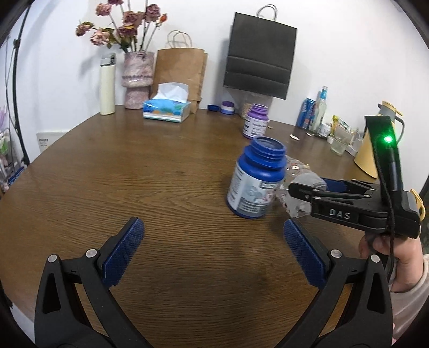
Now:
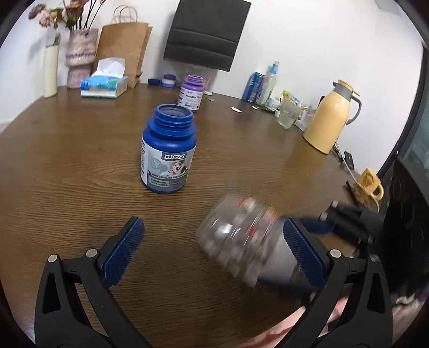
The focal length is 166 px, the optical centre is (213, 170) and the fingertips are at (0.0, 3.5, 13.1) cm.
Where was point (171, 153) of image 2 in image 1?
[268, 182]
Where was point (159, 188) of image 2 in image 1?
[248, 214]
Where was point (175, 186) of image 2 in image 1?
[262, 212]
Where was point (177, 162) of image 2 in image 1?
[271, 190]
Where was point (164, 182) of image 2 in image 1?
[255, 208]
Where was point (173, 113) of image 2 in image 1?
[268, 145]
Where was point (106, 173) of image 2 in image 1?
[191, 196]
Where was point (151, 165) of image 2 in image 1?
[246, 192]
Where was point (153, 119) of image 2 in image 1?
[250, 149]
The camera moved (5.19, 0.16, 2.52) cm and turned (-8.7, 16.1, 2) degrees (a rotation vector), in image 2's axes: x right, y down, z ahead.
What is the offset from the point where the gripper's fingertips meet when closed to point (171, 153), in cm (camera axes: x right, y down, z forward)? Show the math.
Match in image 1: (268, 182)
Lens distortion: too large to triangulate
Depth ≈ 16.2 cm
Right of the camera = (x - centre x) × depth / focal length = (171 - 213) × 16.2 / 166 = -4.1 cm
Down from the camera = (y - centre y) × depth / focal length = (153 - 170) × 16.2 / 166 = -1.7 cm
Offset = (right, down, depth) - fingertips = (-4.1, -1.7, 16.2) - (0.0, 3.5, 13.1) = (-4.1, -5.2, 3.1) cm
Between the fingers? no
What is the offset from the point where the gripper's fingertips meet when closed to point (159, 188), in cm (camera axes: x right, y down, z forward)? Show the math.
Match in image 1: (248, 214)
Lens distortion: too large to triangulate
Depth ≈ 18.9 cm
Right of the camera ≈ -6.4 cm
Down from the camera ≈ 2.2 cm
Offset = (right, down, depth) - fingertips = (-6.4, 2.2, 18.9) - (0.0, 3.5, 13.1) = (-6.4, -1.3, 5.8) cm
Between the fingers? no
